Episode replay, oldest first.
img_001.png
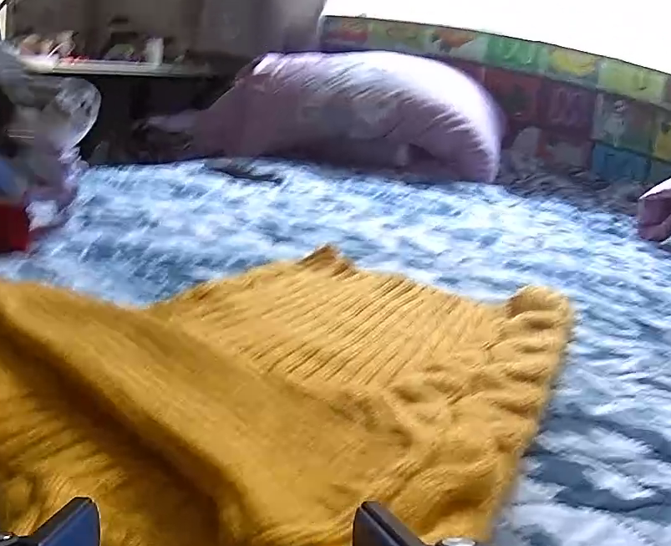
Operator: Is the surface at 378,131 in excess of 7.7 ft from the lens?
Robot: No.
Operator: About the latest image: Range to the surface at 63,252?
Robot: It's about 1.7 ft away.
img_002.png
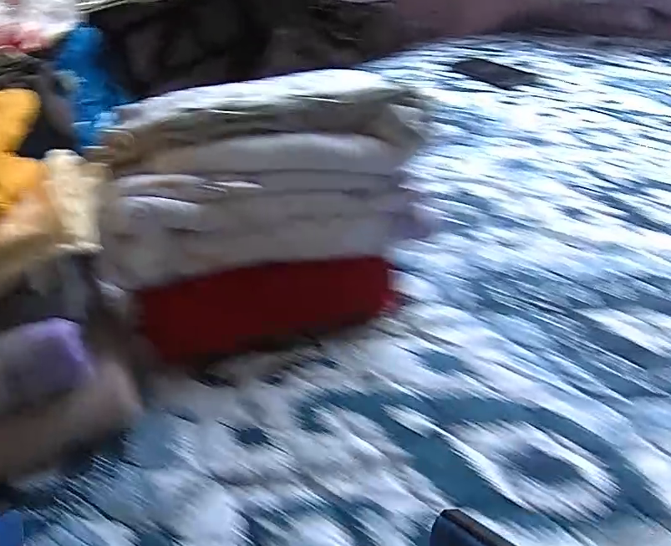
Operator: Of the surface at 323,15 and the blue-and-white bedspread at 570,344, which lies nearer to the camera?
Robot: The blue-and-white bedspread at 570,344 is in front.
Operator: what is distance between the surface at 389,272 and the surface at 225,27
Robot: 6.1 ft or so.
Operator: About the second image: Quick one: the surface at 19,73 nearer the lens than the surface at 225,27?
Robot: Yes.
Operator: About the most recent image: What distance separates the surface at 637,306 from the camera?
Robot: About 1.4 ft from the camera.
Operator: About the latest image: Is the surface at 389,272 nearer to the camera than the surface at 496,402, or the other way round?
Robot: The surface at 496,402 is the nearer one.
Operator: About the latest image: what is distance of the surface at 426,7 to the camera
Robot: I'd estimate 4.3 ft.
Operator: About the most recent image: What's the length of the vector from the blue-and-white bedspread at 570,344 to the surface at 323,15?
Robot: 4.9 ft
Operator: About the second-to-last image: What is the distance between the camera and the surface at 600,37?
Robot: 5.5 ft, roughly.
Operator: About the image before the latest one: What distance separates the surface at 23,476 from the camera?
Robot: Roughly 0.6 ft.
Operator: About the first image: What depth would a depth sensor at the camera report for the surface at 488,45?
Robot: Around 5.7 ft.
